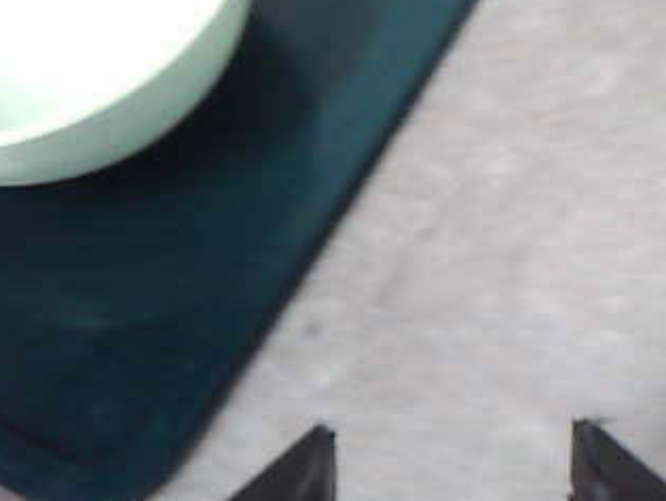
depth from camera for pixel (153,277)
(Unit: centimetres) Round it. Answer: 28
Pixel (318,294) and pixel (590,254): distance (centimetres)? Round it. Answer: 8
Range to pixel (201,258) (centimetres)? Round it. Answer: 28
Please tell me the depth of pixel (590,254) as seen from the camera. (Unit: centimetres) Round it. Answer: 27
